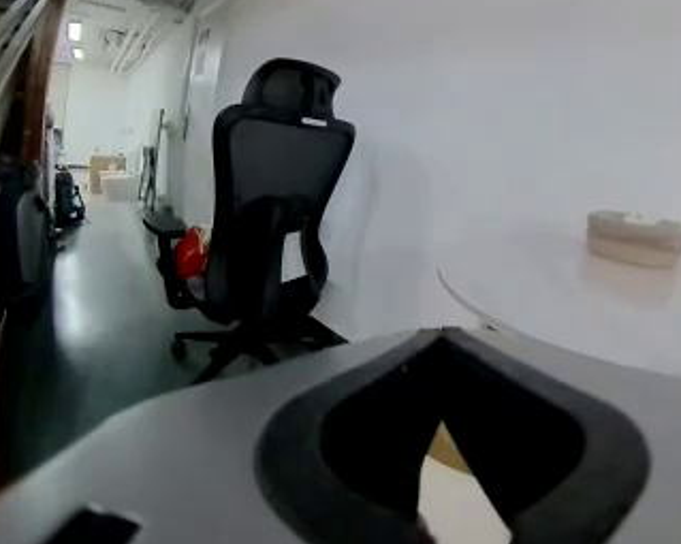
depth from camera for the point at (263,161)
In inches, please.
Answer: 35.5 in
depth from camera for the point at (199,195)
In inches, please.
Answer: 107.7 in
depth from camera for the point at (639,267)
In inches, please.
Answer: 19.2 in
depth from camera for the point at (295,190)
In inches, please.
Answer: 41.9 in
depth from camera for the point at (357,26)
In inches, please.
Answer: 42.7 in
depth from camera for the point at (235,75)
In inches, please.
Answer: 78.9 in
